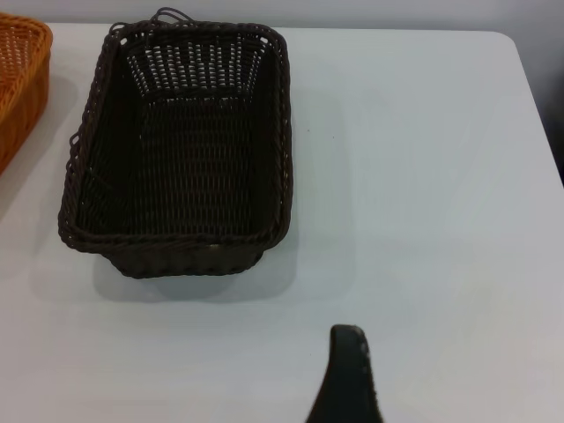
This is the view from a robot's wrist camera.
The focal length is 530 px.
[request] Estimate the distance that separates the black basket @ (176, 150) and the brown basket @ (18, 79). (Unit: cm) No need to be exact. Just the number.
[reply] 18
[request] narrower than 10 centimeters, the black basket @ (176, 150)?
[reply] no
